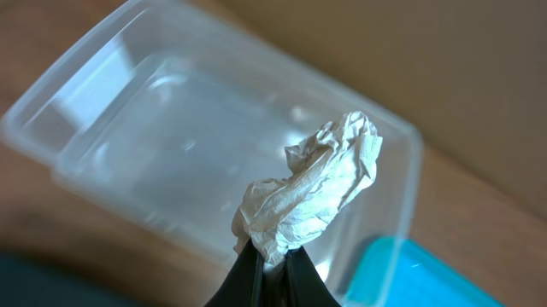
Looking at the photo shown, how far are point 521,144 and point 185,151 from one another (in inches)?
16.35

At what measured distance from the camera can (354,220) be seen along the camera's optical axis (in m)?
0.34

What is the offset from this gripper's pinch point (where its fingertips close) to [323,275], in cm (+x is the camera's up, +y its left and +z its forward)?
(-10.1, -5.6, 21.3)

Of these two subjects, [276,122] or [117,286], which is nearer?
[117,286]

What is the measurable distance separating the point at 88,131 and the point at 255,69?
0.20 m

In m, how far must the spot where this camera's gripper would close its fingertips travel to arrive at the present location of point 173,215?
0.23

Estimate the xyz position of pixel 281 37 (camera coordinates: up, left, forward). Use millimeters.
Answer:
(170, -11, 404)

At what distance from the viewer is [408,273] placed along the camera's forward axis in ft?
1.10

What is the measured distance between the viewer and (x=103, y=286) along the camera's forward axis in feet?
0.85

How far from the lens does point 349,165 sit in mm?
90

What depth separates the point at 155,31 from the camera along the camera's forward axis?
311mm

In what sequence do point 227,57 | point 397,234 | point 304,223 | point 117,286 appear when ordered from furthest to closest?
point 397,234, point 227,57, point 117,286, point 304,223

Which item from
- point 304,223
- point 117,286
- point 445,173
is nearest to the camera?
point 304,223

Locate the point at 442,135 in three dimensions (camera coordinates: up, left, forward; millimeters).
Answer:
(28, -242, 397)

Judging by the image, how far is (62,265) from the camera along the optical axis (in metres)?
0.26

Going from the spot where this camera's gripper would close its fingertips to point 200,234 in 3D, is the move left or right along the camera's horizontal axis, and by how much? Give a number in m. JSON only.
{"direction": "left", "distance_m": 0.077}

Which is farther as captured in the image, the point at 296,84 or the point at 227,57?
the point at 296,84

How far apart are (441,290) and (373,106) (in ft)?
0.85

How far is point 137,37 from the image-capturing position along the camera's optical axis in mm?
309

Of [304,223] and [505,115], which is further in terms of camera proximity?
[505,115]

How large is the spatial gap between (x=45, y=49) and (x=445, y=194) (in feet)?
1.82

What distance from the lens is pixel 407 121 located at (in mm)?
409

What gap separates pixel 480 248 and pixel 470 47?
0.27 metres

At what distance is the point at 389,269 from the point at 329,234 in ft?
0.28

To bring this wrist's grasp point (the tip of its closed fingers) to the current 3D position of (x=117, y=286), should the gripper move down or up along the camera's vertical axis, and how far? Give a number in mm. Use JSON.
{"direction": "down", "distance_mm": 92}

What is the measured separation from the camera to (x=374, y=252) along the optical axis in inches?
12.97

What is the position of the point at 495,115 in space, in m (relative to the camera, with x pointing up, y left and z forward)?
(0.048, -0.269, 0.334)
